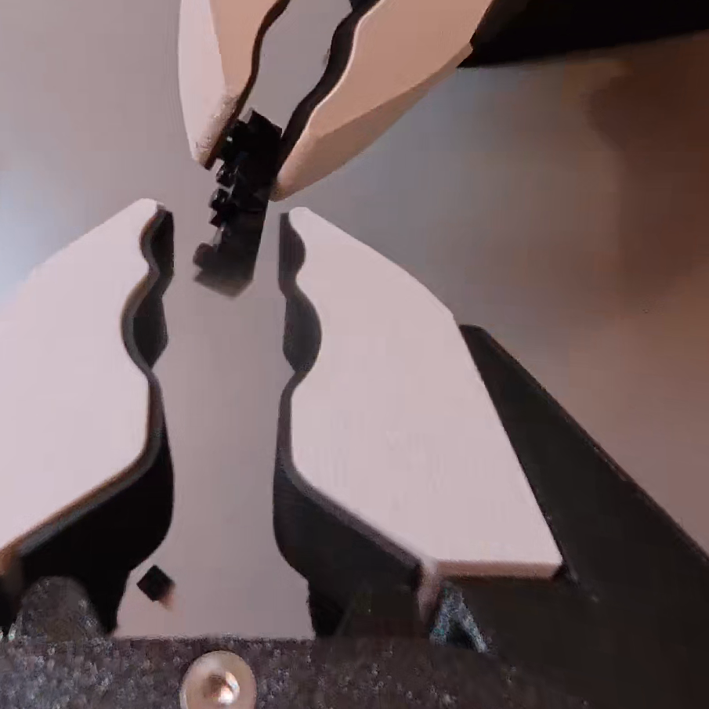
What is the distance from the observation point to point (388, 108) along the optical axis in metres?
0.138

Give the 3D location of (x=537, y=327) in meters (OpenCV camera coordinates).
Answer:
(0.063, -0.013, 0.247)

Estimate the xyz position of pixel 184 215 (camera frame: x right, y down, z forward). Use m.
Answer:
(-0.073, -0.060, 0.255)

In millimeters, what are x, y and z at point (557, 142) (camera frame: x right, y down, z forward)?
(81, -90, 270)

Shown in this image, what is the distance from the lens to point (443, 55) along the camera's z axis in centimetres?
13.5

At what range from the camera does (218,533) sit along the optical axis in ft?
0.725

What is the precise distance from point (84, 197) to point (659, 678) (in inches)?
10.19

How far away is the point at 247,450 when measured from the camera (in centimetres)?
22.9

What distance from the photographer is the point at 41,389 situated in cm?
7.7

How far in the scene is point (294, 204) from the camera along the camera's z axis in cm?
25.7

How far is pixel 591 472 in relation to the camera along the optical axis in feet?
0.268

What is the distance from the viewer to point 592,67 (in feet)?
0.924

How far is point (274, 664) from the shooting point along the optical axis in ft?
0.181
